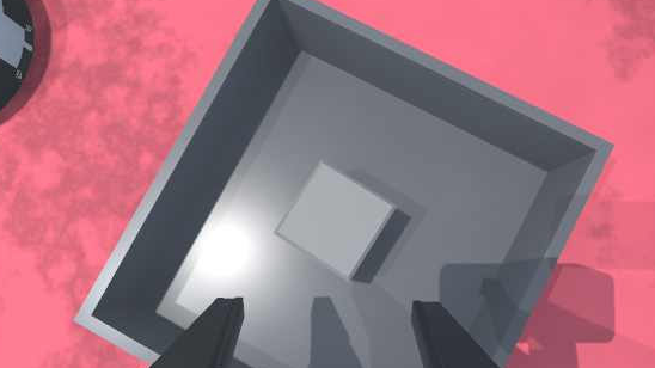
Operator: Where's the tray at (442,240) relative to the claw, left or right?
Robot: right
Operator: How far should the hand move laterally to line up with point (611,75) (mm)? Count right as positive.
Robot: +120
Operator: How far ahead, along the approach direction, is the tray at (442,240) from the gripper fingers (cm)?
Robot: 7.1
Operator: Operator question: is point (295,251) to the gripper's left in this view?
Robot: yes
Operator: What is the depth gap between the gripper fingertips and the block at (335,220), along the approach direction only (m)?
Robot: 0.047
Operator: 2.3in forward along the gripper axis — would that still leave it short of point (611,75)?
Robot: yes
